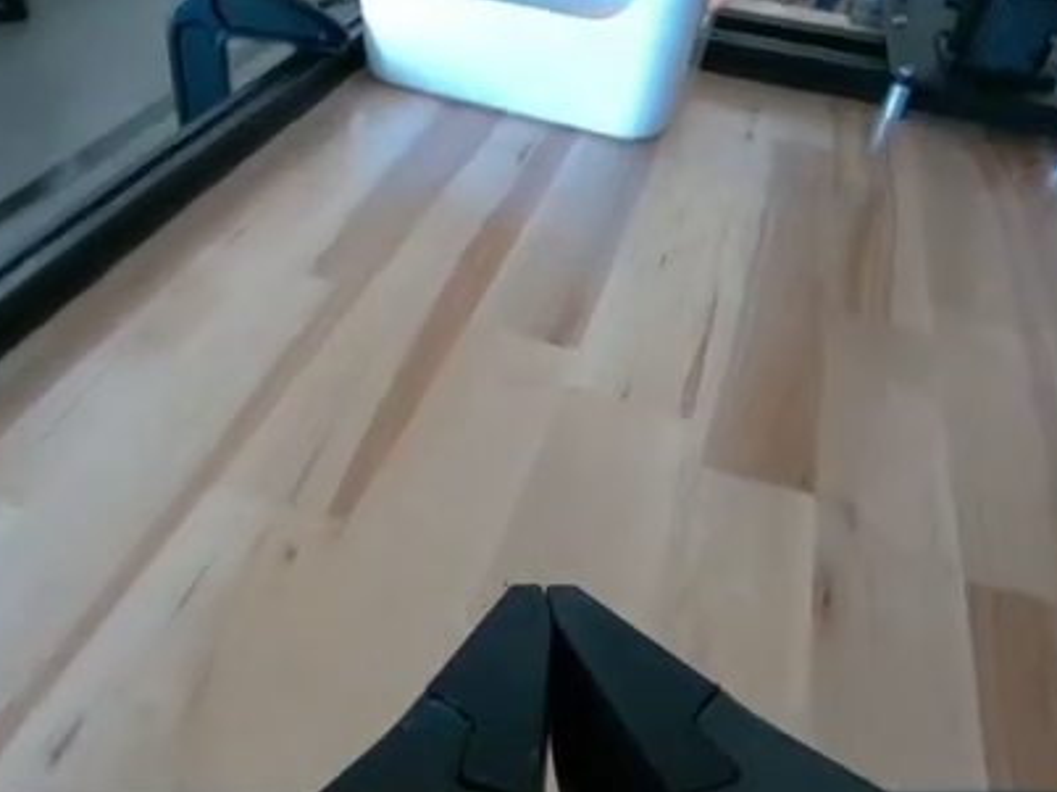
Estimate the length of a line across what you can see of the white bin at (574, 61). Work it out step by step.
Physical size ≈ 17.7 cm
Edges: (372, 68), (690, 68)
Apparent size = 690 - 372 = 318 px
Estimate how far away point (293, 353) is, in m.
0.310
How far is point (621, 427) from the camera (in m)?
0.294
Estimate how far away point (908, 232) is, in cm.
41.1
